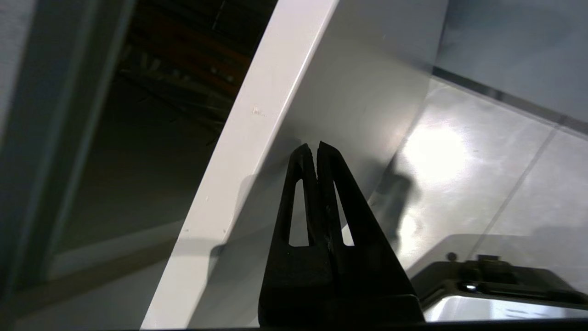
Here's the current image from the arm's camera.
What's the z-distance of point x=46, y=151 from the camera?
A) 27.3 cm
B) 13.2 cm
B) 13.2 cm
